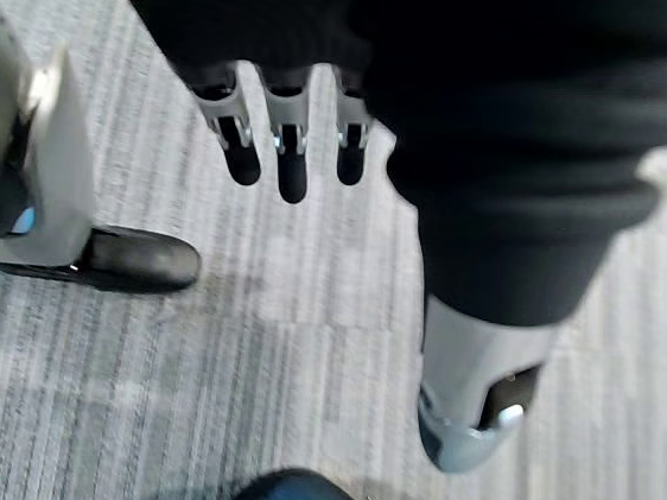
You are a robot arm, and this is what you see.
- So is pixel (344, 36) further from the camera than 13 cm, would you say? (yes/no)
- No.
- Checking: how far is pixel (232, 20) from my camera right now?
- 6.6 cm.
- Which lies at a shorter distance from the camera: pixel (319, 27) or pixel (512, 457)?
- Pixel (319, 27).
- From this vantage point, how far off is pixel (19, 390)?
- 34.5 cm.
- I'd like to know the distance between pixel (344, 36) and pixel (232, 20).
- 2.1 cm.
